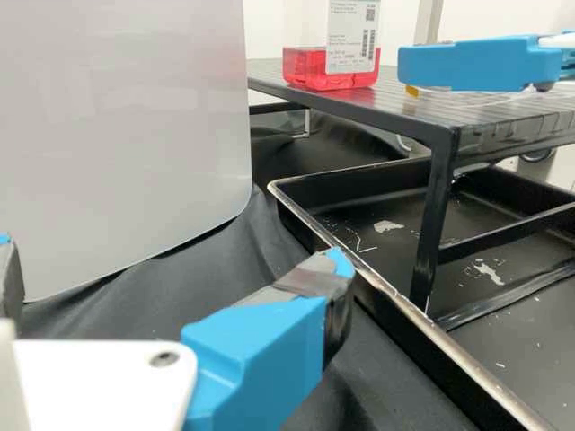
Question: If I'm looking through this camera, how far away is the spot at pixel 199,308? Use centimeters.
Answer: 29.6 cm

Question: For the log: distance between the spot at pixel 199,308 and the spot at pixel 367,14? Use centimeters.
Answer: 26.6 cm

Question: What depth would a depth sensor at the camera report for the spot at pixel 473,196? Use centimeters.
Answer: 48.5 cm

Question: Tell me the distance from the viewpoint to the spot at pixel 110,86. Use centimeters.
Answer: 27.9 cm

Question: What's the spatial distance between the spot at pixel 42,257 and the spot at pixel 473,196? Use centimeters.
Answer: 44.5 cm

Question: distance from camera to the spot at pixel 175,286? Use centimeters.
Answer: 31.6 cm

